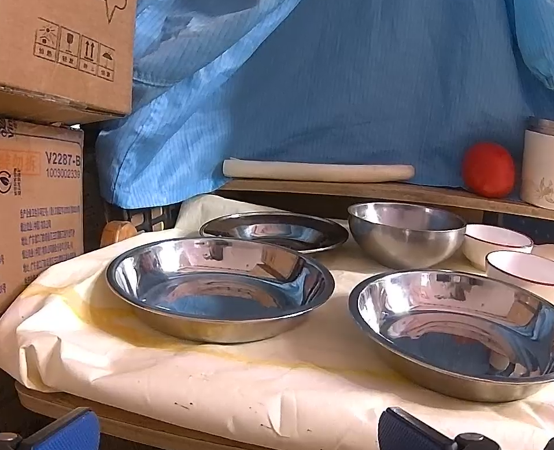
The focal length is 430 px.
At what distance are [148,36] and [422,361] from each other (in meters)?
0.36

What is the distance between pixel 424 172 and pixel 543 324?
315 mm

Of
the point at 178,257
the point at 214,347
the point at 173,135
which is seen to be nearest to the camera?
the point at 214,347

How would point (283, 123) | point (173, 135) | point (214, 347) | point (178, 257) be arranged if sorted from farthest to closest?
point (283, 123) → point (173, 135) → point (178, 257) → point (214, 347)

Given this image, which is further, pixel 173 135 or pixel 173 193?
pixel 173 193

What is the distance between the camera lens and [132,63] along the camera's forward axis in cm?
34.2

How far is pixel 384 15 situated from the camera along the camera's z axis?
1.678ft

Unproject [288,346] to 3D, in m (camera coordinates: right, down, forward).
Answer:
(0.008, 0.075, 0.261)

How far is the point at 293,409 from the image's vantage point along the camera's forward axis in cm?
17.4

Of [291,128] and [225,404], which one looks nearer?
[225,404]

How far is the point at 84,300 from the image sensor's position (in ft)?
0.87

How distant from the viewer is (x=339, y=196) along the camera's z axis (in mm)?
522

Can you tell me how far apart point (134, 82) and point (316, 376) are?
294 mm

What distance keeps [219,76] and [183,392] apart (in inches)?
13.41

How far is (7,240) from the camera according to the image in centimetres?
25.9

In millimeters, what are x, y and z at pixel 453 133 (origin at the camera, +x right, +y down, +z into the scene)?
(227, -125, 521)

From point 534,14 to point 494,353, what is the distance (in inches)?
15.37

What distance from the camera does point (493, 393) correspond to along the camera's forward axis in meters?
0.19

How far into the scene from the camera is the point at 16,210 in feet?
0.88

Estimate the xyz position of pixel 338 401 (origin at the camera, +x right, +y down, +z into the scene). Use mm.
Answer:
(28, 77, 178)

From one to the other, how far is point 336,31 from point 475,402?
0.47 m

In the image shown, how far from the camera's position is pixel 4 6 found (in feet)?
0.64

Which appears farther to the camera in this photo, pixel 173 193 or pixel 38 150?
pixel 173 193
